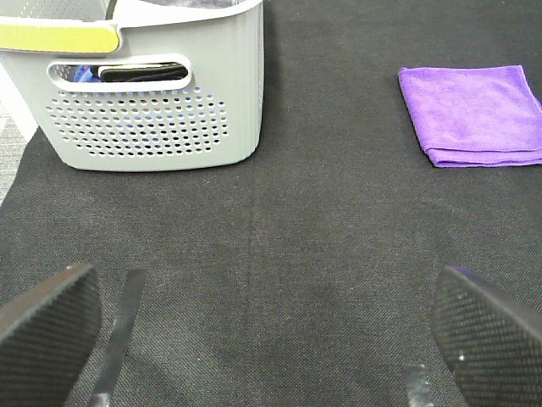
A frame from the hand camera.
is the surface at (386,147) closer than 100 cm to the camera
Write 1 for yes and 0 for no. Answer: 1
Which is nearer to the camera, would you say: the surface at (362,155) or the surface at (203,292)? Answer: Closer: the surface at (203,292)
Assess if the surface at (486,62) is at a larger distance from the camera than the surface at (336,322). Write 1 for yes and 0 for no. Answer: 1
How far away from the viewer does the surface at (273,57) sit? No need to be exact. Answer: About 59 cm.
What's the depth of the surface at (45,80) in this frame? No need to be exact. Answer: 37 cm or so.
